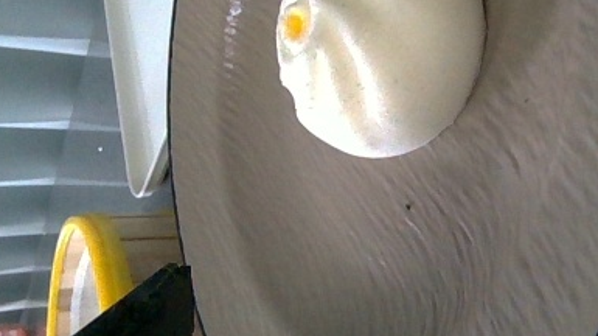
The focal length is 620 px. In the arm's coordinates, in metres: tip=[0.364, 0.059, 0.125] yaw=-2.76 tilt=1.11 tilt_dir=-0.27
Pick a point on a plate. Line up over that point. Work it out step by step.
Plate: at (533, 232)
Where the gripper would land: (513, 274)
Gap right in the picture ≈ 0.002 m
Gap up in the picture ≈ 0.008 m
Picture right, in the arm's axes = (cos(yaw), sin(yaw)) = (cos(-2.76), sin(-2.76)) = (-0.928, -0.372)
Picture up, in the arm's axes = (-sin(yaw), cos(yaw)) = (0.372, -0.928)
Move = gap right × picture right + gap up × picture up = 0.002 × (-0.928, -0.372) + 0.008 × (0.372, -0.928) = (0.001, -0.008) m
New position = tip + move = (0.364, 0.059) + (0.001, -0.008) = (0.365, 0.051) m
Length of the move = √(0.001² + (-0.008)²) = 0.008 m
Lined up to begin with (within 0.02 m)? 0.008 < 0.02, so yes
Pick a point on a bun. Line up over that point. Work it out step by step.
Bun: at (381, 39)
Where the gripper would land: (513, 274)
Gap right in the picture ≈ -0.029 m
Gap up in the picture ≈ 0.046 m
Picture right, in the arm's axes = (cos(yaw), sin(yaw)) = (cos(-2.76), sin(-2.76)) = (-0.928, -0.372)
Picture up, in the arm's axes = (-sin(yaw), cos(yaw)) = (0.372, -0.928)
Move = gap right × picture right + gap up × picture up = -0.029 × (-0.928, -0.372) + 0.046 × (0.372, -0.928) = (0.044, -0.032) m
New position = tip + move = (0.364, 0.059) + (0.044, -0.032) = (0.408, 0.027) m
Length of the move = √(0.044² + (-0.032)²) = 0.054 m
Lined up to begin with (within 0.02 m)? 0.054 ≥ 0.02, so no
